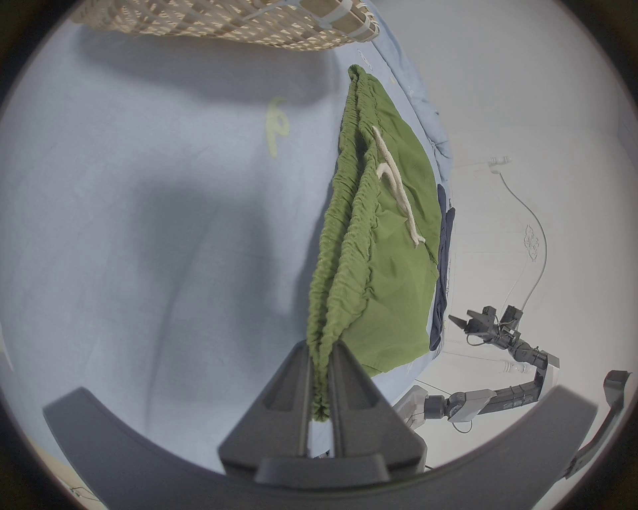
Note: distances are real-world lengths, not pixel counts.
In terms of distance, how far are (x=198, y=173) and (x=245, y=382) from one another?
0.404 feet

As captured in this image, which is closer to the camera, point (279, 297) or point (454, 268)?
point (279, 297)

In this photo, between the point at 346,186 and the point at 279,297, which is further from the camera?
the point at 346,186

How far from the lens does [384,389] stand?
245mm

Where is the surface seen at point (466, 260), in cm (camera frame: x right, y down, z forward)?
(90.5, 3.2, 85.4)

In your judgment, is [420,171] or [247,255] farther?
[420,171]

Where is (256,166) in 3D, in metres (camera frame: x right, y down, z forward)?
(-0.038, -0.053, 0.093)

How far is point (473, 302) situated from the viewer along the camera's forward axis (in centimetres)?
74.8

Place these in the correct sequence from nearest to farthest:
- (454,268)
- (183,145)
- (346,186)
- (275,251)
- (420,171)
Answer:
(183,145), (275,251), (346,186), (420,171), (454,268)

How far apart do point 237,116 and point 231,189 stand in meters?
0.049

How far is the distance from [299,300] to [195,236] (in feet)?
0.252

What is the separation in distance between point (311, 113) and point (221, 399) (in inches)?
8.71

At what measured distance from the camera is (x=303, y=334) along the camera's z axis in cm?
12.0

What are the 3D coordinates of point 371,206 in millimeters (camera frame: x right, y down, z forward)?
(40, -37, 125)

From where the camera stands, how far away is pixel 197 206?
0.072 meters

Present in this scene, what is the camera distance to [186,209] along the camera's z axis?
6.8 centimetres

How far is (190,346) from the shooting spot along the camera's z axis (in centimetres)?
6.7

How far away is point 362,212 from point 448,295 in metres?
1.087

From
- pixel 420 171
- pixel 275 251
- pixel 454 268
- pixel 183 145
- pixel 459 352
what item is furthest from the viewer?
pixel 454 268

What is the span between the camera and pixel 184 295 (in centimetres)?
6.8

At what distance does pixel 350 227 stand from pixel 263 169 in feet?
0.220

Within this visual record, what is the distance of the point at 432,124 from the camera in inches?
22.00

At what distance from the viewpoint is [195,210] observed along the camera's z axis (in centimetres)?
7.1
